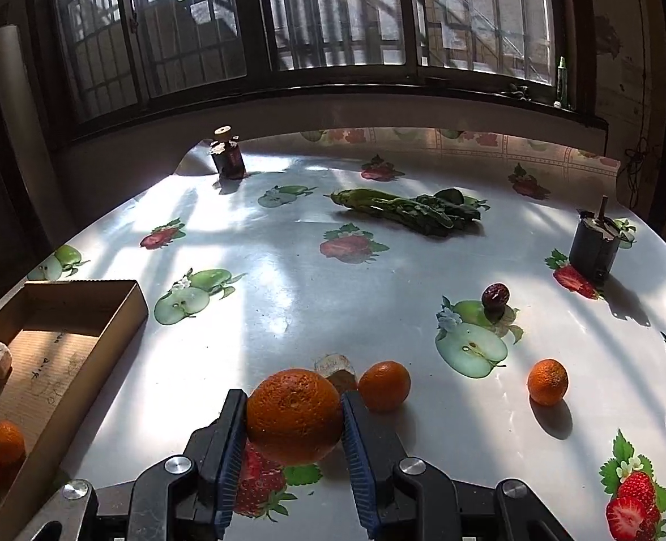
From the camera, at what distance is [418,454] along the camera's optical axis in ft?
0.598

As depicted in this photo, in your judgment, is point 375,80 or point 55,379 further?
point 375,80

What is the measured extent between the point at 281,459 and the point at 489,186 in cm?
55.5

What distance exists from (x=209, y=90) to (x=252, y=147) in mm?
952

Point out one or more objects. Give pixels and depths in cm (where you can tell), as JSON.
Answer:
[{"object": "dark jar", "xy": [228, 156], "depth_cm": 63.0}, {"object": "glossy fruit-print cloth", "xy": [296, 286], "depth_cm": 32.7}, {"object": "orange", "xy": [5, 442], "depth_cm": 14.2}, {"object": "black cylinder", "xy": [593, 247]}, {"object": "dark date", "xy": [495, 296], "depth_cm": 27.7}]

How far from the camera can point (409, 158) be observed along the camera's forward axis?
602mm

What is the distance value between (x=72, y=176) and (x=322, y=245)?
6.574 feet

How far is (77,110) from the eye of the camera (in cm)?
156.2

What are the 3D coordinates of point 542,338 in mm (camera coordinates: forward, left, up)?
(254, -180, -52)

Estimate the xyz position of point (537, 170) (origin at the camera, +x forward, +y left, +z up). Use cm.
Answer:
(53.2, -37.0, 18.7)

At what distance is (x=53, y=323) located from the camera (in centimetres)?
29.2

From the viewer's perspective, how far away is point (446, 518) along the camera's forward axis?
56mm

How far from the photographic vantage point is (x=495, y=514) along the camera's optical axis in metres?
0.060

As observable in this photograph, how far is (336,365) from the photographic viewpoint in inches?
8.06

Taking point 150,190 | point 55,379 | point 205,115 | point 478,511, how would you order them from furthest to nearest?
point 205,115 → point 150,190 → point 55,379 → point 478,511

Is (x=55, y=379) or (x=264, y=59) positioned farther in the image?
(x=264, y=59)

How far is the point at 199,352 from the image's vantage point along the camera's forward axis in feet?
0.851

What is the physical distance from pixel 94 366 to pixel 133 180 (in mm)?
1660
